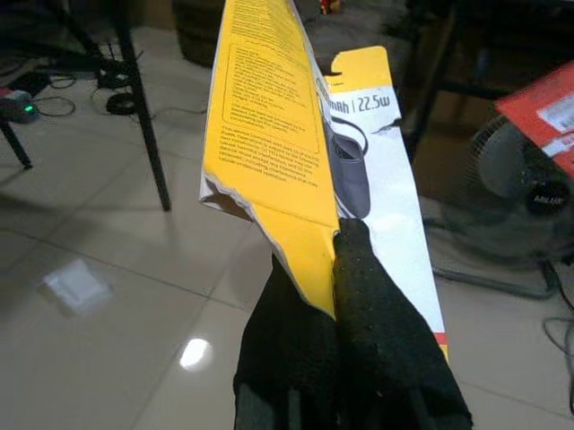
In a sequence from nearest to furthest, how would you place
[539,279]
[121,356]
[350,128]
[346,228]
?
[346,228]
[350,128]
[121,356]
[539,279]

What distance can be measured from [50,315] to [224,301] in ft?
1.448

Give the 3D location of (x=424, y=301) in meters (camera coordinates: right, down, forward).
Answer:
(0.045, 0.029, 0.120)

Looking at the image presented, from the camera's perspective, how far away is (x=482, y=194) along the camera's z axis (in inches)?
36.33

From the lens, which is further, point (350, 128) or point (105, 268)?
point (105, 268)

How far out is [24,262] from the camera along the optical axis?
1007 millimetres

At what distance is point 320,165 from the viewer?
10.5cm

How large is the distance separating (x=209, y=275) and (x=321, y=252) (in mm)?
1014

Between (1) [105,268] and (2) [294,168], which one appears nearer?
(2) [294,168]

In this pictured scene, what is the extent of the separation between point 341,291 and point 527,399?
109.4 centimetres

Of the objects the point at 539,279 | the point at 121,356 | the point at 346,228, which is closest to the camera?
the point at 346,228

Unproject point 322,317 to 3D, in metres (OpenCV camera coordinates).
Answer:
(0.006, 0.019, 0.065)

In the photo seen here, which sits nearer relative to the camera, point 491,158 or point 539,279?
point 491,158

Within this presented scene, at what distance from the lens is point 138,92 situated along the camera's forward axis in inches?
35.59

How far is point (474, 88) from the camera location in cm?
94.1

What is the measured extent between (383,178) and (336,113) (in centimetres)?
4.9

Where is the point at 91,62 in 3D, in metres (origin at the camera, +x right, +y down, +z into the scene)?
(-0.501, -0.382, 0.891)

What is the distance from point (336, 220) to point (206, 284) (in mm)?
988

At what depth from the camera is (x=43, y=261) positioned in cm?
101.8

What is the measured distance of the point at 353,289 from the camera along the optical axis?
6.7 centimetres

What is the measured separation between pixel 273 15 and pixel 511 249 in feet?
3.450

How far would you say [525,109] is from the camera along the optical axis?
0.657 feet

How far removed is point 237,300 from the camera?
1005 mm
